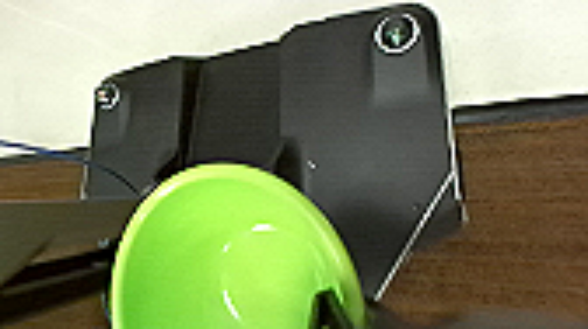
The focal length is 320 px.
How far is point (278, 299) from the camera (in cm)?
16.7
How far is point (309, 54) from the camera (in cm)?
46.9
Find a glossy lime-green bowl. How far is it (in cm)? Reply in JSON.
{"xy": [232, 253], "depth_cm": 17.9}
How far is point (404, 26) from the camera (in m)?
0.41
